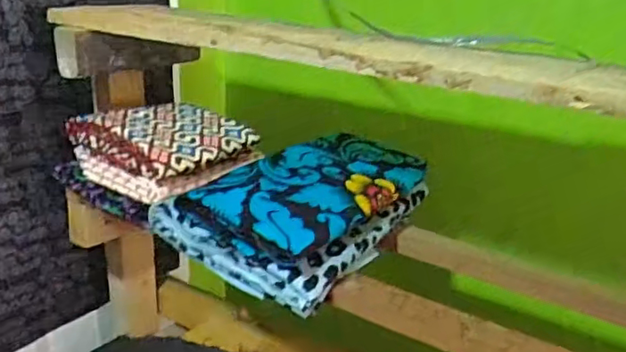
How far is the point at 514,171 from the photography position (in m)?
0.957

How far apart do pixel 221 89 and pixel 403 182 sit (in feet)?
1.570

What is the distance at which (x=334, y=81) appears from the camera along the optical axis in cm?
94.6

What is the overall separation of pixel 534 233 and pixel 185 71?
2.132ft

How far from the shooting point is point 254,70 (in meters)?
1.012

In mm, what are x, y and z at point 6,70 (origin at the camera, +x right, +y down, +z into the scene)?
(-369, -127, 712)

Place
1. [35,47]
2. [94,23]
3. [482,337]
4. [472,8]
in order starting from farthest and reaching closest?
[472,8]
[35,47]
[94,23]
[482,337]

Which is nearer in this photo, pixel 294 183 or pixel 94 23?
pixel 294 183

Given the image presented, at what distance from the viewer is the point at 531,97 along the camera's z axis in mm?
430

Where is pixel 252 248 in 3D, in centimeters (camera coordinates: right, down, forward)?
(-5.5, 6.7, 54.3)

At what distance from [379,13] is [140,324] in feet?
1.920

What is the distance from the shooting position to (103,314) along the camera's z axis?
91.5cm

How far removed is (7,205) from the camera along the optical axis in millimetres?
758

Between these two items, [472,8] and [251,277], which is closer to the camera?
[251,277]

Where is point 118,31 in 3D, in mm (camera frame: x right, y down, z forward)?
(-212, -156, 643)

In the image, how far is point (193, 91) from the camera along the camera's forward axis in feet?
3.454

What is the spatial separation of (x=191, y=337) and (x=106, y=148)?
0.316 meters

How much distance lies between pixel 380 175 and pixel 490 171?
15.73 inches

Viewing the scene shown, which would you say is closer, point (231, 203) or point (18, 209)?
point (231, 203)

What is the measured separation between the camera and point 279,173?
24.39 inches

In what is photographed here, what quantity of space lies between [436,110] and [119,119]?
1.396 feet

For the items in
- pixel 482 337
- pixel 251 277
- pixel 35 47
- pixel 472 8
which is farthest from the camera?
pixel 472 8

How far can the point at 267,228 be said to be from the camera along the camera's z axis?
534 millimetres
